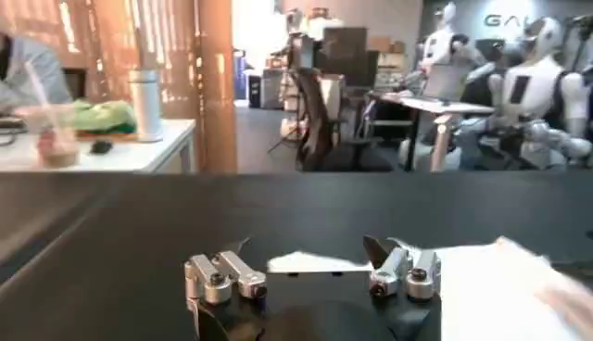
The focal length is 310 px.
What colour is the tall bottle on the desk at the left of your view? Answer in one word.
White

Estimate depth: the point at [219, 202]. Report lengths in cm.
51.1 cm.

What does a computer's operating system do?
It manages the computer's hardware and lets other programs run on it.

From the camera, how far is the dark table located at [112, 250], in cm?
38.3 cm.

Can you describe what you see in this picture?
A dark tabletop with my two metal gripper fingers in front, and behind it a workspace with an office chair, desks, a person at the left and white humanoid robots on the right.

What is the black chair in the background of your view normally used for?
Sitting on

